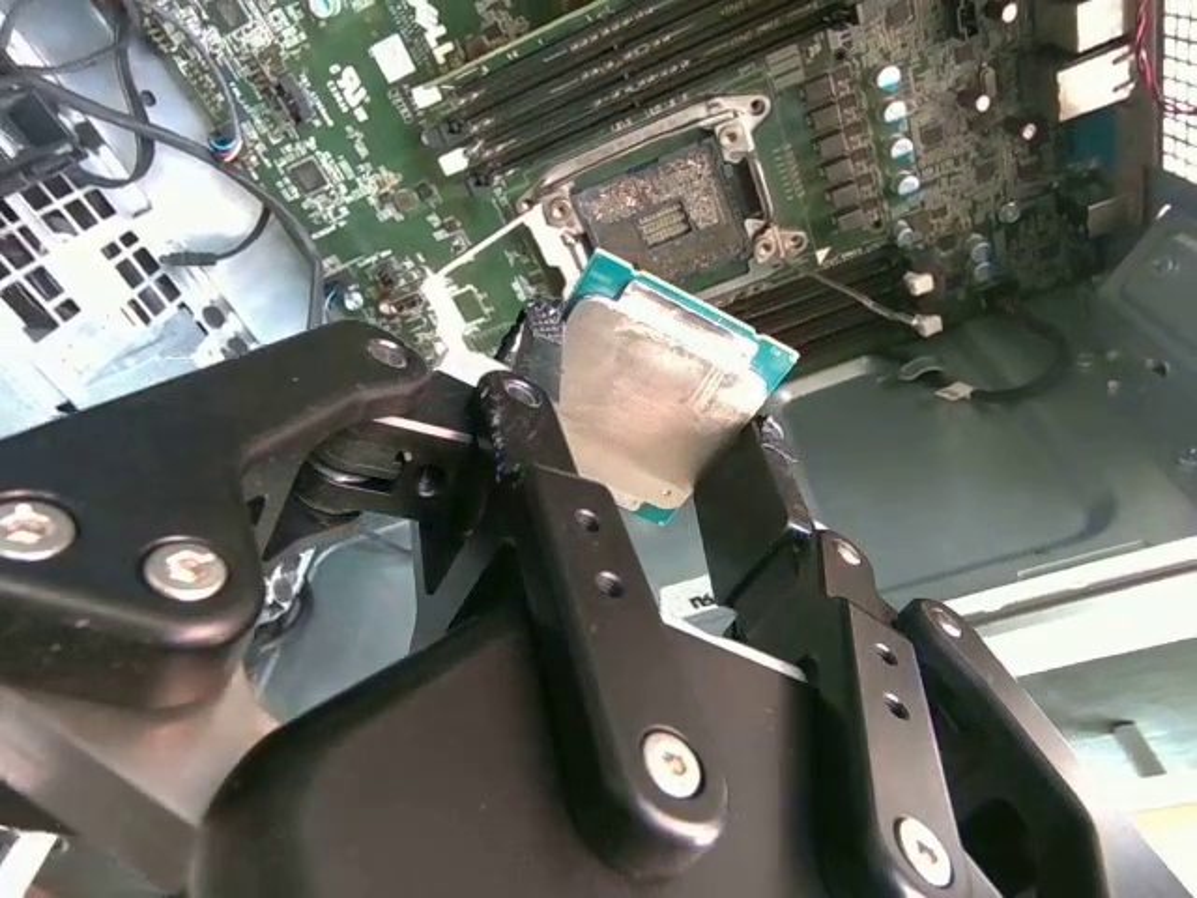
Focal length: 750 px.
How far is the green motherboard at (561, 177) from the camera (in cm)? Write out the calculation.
Physical size ≈ 31.8 cm
Opposite edges: (255, 177), (1074, 177)
Size in pixels = 1074 - 255 = 819 px
Distance = focal length × physical size / size in pixels = 750 × 31.8 / 819 = 29.1 cm
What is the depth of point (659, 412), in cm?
14.7
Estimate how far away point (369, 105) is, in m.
0.27
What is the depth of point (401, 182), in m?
0.29
